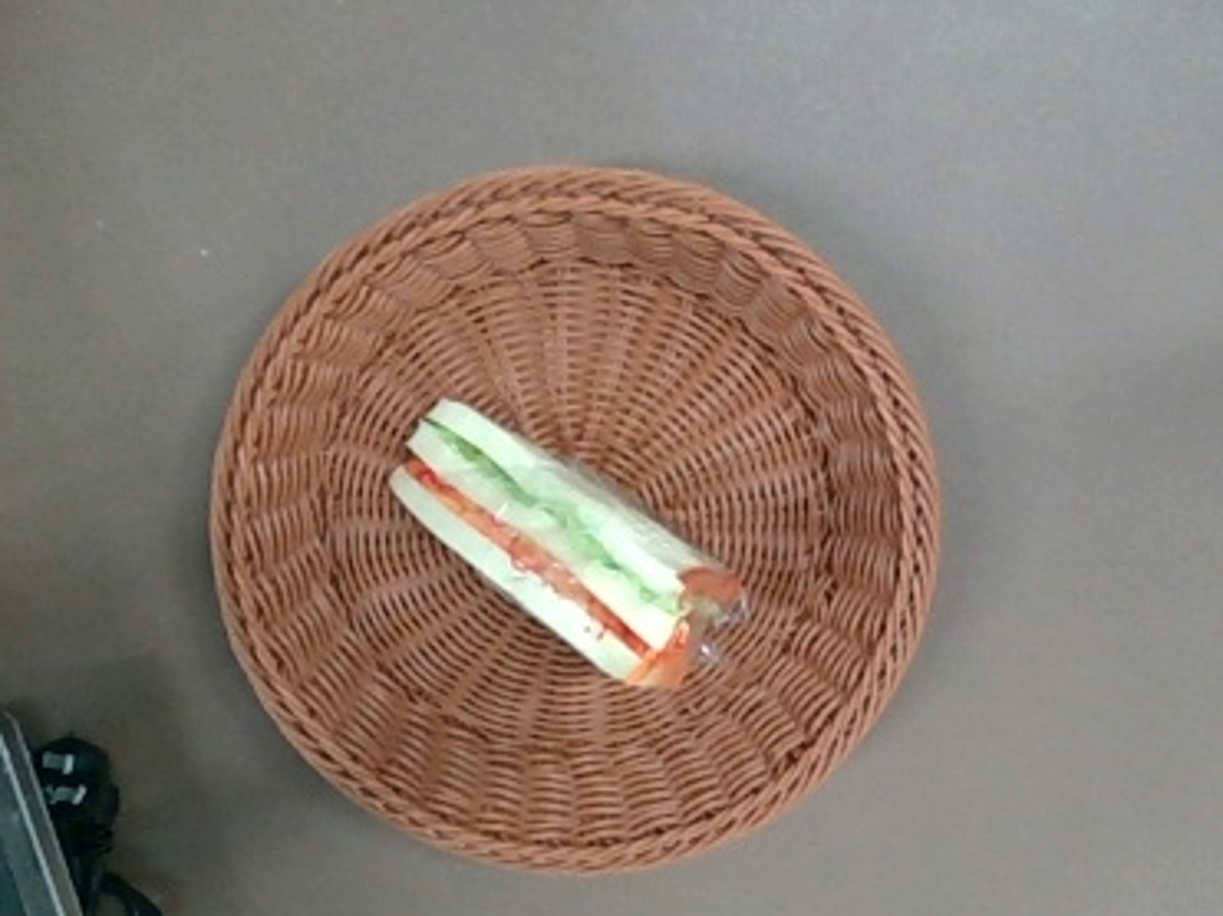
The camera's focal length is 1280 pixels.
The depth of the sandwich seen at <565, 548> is 0.472 m.
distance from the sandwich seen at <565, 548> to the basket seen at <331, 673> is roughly 0.139 m
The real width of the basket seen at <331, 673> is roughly 0.290 m.
